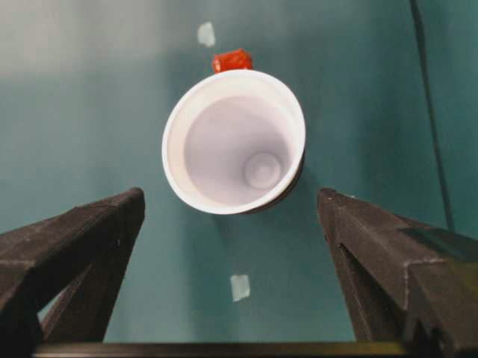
Would the cup at (235, 151) make it through a 12 centimetres-wide passage? Answer: Yes
Tell me which of the holder at (285, 189) and the cup at (235, 151) sits nearer to the lens. Answer: The holder
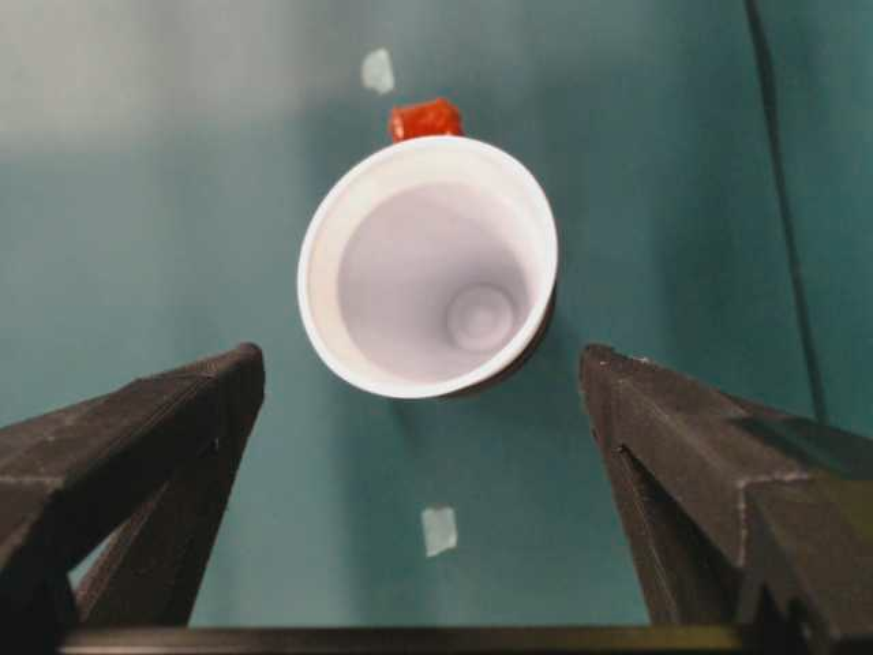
Would the paper cup at (430, 266) make it through a 10 centimetres-wide passage? Answer: Yes
